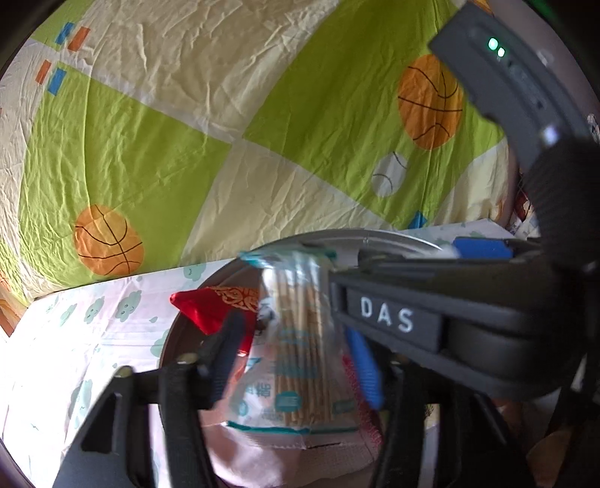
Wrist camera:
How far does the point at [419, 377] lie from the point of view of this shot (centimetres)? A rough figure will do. The camera is separated from the point at [419, 377] by 6cm.
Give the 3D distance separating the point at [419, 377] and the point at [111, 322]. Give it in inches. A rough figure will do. The actual distance between the point at [419, 377] and the point at [111, 322] is close to 14in.
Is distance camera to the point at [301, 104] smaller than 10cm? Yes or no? no
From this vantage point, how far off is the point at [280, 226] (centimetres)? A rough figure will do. The point at [280, 226] lies at roughly 34cm from the camera.
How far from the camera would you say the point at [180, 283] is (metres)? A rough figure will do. From where the picture was taken, the point at [180, 283] is about 0.31m away.
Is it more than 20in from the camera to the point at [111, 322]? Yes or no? no
